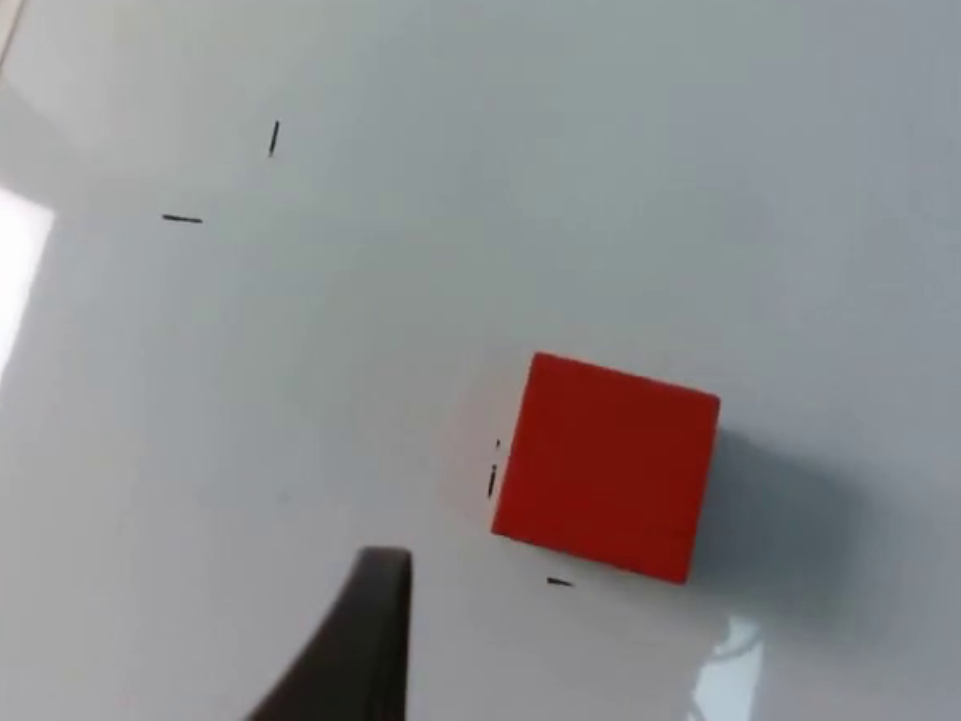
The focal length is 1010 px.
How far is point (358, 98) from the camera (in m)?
0.346
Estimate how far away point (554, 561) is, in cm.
30.4
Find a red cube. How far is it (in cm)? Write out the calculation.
Position in the image: (608, 463)
Edge pixels: (514, 444), (703, 490)
Apparent size = √((703 − 514)² + (490 − 444)²) = 195 px
True size ≈ 4.8 cm
Depth = focal length × true size / apparent size = 1010 × 4.8 / 195 = 24.9 cm
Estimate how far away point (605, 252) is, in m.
0.324
